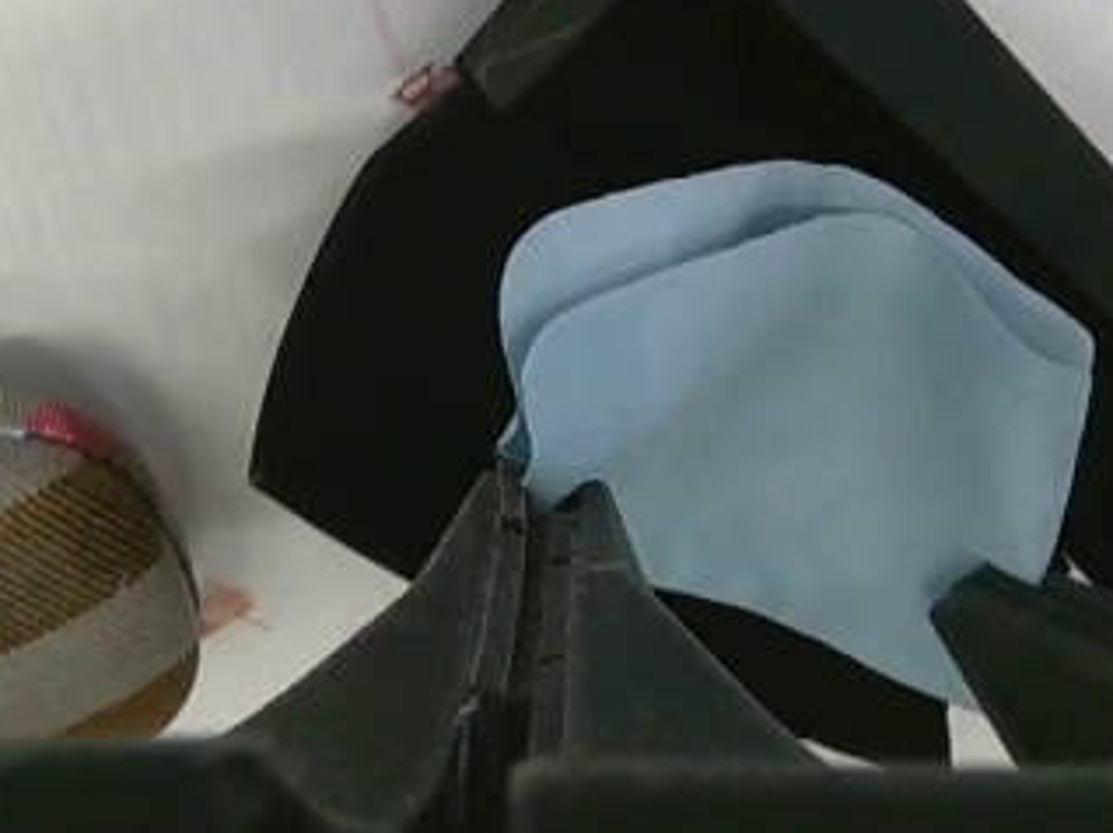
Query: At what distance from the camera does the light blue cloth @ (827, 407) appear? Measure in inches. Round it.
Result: Roughly 7 inches from the viewpoint.
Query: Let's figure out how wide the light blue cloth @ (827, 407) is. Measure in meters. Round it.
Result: 0.06 meters wide.
